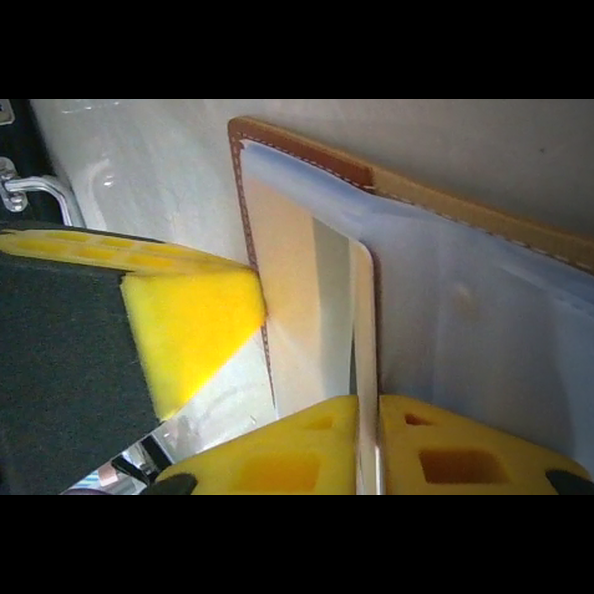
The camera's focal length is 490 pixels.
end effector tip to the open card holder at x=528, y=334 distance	4 cm.
